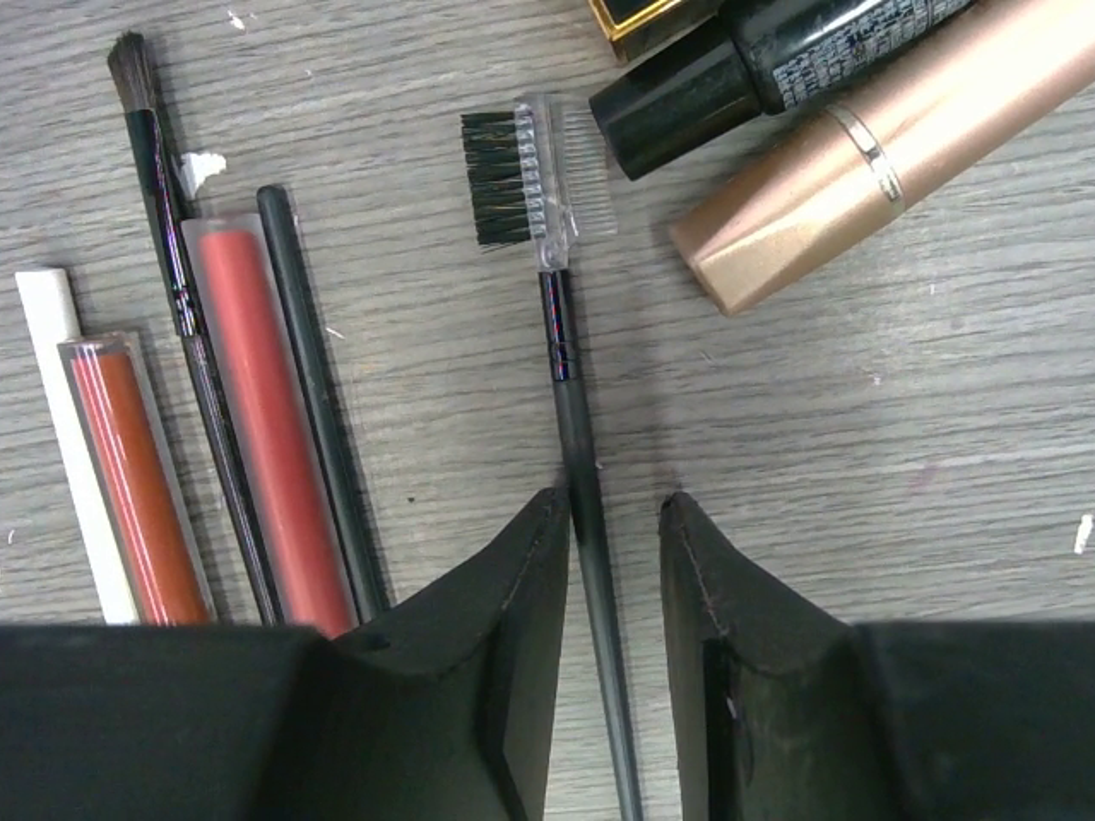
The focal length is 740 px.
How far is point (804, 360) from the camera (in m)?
0.140
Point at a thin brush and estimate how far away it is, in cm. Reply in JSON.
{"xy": [531, 146], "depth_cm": 13.2}
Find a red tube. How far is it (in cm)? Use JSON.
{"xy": [295, 517], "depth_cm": 14.5}
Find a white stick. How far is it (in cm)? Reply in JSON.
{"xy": [43, 283], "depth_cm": 14.0}
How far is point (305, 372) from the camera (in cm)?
14.2
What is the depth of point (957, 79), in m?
0.108
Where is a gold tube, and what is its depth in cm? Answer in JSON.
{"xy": [1020, 52], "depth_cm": 10.6}
